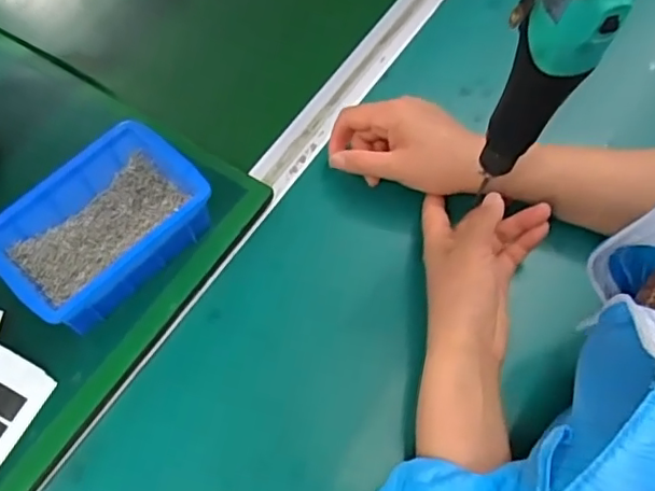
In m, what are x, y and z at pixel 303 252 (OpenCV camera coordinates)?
(-0.019, 0.006, 0.504)

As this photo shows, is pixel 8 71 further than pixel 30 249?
Yes

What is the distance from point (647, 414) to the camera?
0.200 m

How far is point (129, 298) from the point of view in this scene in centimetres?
46.3

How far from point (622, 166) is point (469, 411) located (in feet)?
0.733

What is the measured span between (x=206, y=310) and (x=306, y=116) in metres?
0.196

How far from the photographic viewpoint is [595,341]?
35.9cm

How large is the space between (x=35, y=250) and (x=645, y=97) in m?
0.704

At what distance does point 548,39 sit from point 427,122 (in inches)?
7.26

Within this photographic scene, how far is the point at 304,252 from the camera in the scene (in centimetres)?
50.4

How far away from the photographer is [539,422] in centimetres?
44.1

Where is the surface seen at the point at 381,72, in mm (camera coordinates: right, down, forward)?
(50, -161, 596)

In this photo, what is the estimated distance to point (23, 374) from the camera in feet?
1.419

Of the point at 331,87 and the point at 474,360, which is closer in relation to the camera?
the point at 474,360

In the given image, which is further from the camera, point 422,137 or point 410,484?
point 422,137

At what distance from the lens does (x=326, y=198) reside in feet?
1.718

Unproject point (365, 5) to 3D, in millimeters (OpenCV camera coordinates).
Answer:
(98, -619, 1653)

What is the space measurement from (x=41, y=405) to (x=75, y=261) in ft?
0.349

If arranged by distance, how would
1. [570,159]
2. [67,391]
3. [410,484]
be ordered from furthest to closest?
[570,159]
[67,391]
[410,484]

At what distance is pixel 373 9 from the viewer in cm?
166.7

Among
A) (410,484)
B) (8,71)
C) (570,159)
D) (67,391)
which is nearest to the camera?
(410,484)

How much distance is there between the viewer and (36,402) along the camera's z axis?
1.406ft

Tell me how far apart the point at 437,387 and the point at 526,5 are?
0.730ft
